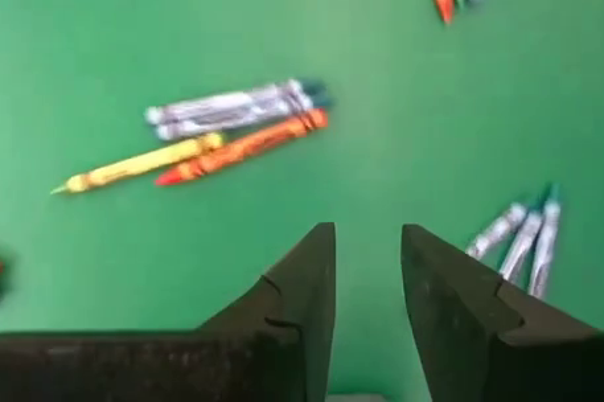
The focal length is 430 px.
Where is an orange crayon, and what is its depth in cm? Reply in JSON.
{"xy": [294, 128], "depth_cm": 21.5}
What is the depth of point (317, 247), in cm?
8.9
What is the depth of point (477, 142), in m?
0.228
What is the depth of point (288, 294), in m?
0.068
